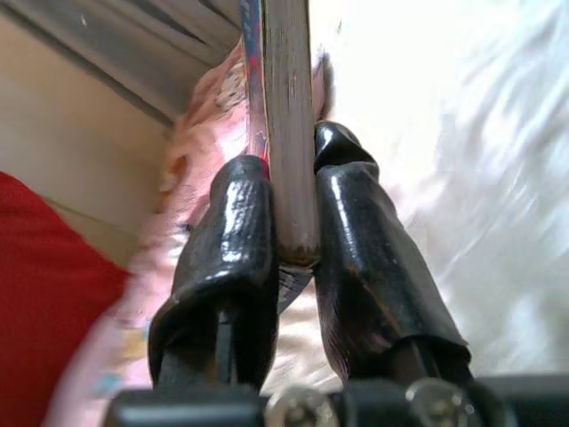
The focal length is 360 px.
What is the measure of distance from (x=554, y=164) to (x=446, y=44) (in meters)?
0.241

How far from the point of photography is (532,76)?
1.004ft

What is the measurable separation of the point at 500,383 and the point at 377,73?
52.8 cm

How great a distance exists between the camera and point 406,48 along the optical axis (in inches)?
19.30

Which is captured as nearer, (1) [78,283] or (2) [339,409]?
(2) [339,409]

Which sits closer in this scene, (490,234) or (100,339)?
(490,234)

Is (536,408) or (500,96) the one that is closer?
(536,408)

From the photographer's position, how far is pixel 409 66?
0.462 metres

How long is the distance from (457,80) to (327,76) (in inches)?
12.34

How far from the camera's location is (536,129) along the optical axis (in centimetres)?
27.6

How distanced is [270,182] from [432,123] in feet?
1.147

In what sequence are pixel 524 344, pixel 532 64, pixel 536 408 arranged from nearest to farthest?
pixel 536 408 < pixel 524 344 < pixel 532 64

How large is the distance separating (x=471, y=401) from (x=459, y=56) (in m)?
0.433

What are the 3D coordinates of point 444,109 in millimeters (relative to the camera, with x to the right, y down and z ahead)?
(171, -105, 367)

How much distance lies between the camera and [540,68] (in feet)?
0.995

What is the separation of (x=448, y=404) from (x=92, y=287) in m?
0.939

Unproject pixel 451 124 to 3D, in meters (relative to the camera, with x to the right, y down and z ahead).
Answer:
(0.169, -0.085, 0.349)

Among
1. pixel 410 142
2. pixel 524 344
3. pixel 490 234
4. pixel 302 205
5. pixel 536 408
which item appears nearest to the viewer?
pixel 536 408

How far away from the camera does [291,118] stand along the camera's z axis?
0.239ft

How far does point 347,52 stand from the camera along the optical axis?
0.640 meters

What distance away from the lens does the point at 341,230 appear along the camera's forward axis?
0.063 meters

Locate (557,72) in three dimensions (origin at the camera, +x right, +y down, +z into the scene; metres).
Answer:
(0.228, -0.114, 0.289)

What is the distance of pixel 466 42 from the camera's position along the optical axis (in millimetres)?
399
